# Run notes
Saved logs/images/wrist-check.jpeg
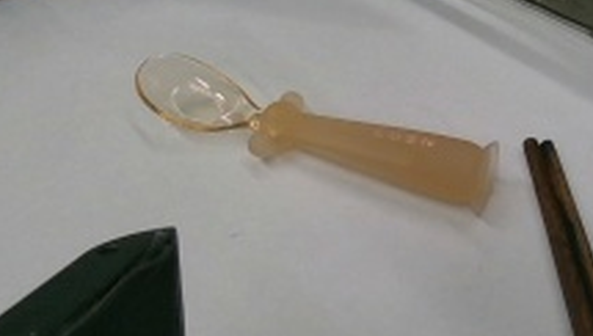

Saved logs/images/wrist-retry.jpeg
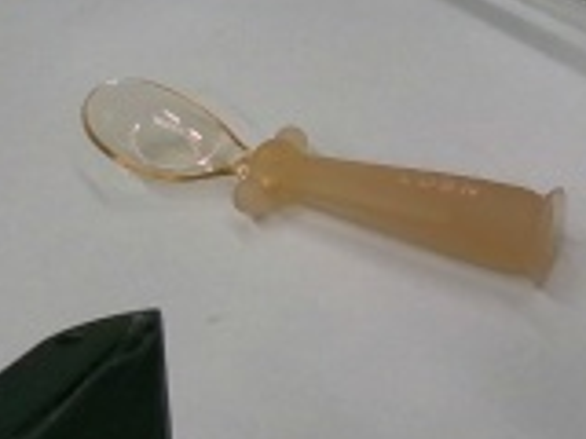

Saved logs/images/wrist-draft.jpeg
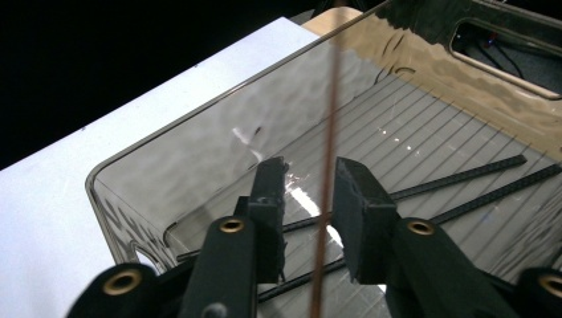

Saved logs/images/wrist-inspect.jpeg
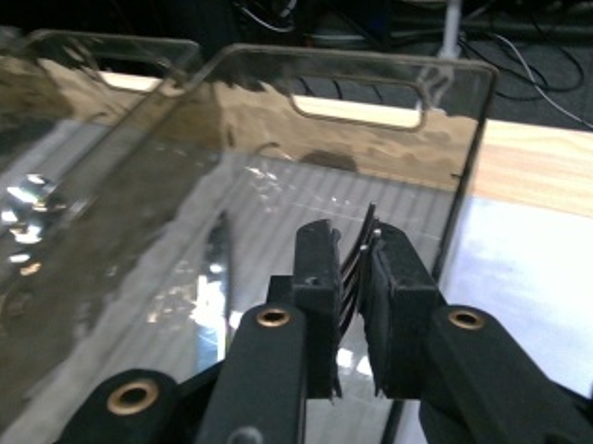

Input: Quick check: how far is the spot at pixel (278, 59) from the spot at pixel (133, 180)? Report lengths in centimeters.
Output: about 10.8cm
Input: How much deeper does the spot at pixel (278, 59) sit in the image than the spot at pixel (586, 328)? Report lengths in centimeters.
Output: about 6.2cm
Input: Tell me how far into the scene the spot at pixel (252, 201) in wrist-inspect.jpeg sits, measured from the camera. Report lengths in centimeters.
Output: about 26.5cm
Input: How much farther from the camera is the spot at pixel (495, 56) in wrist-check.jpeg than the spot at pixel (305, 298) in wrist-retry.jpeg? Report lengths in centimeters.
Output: 3.7cm
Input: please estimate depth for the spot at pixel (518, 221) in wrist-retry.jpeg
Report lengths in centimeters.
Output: about 16.6cm
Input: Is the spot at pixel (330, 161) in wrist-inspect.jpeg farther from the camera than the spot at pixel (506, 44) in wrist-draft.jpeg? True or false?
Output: false
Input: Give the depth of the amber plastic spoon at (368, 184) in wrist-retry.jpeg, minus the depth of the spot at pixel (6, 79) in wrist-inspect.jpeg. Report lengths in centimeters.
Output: -11.6cm
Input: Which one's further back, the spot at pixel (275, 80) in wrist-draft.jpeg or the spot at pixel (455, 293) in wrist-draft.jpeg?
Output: the spot at pixel (275, 80) in wrist-draft.jpeg
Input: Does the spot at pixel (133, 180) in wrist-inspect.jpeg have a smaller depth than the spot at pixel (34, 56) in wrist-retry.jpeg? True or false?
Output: true
